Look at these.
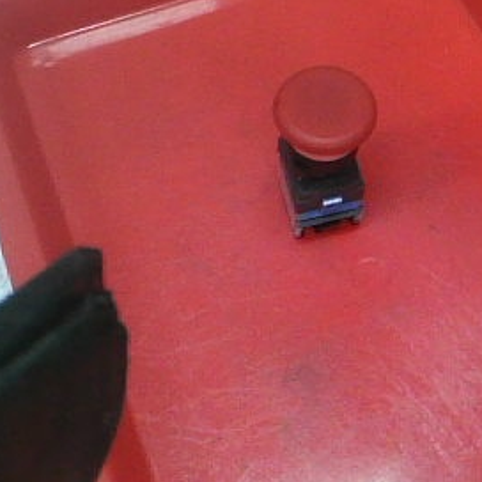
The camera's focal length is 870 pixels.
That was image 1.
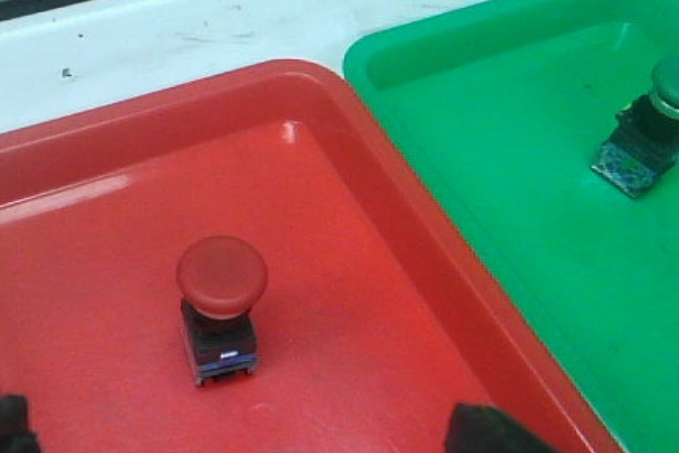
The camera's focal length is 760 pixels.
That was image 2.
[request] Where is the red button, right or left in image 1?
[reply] right
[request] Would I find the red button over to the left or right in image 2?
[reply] left
